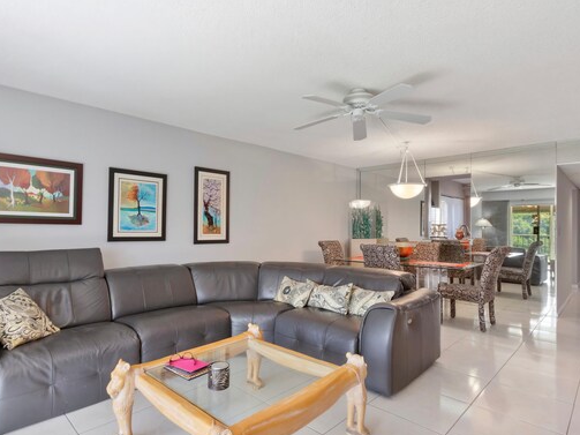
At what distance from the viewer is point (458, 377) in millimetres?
2896

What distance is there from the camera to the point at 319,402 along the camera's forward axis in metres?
1.77

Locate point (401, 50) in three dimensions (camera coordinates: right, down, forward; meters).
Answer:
(0.77, -1.16, 2.45)

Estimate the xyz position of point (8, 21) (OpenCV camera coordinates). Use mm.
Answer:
(-1701, -1187, 2137)

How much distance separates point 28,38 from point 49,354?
6.73ft

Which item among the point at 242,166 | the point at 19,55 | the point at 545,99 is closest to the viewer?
the point at 19,55

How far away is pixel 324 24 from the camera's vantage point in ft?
7.05

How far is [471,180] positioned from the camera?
5.72 metres

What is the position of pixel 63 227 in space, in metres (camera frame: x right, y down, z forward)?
(-2.20, 0.10, 3.49)

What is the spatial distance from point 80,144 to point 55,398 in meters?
2.37

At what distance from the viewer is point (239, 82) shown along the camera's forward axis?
304 cm

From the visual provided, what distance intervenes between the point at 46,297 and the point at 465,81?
12.4ft

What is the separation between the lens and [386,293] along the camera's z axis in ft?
10.3

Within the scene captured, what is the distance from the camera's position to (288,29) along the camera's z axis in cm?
220

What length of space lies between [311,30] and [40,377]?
2.70 m

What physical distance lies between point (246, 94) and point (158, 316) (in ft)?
6.93

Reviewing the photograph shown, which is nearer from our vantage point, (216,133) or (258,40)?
(258,40)

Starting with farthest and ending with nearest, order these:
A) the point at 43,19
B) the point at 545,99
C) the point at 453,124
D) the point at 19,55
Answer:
the point at 453,124
the point at 545,99
the point at 19,55
the point at 43,19

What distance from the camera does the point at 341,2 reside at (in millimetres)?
1934

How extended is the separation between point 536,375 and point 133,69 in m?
4.08

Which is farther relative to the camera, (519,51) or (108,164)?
(108,164)

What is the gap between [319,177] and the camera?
6.40 metres

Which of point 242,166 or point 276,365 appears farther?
point 242,166
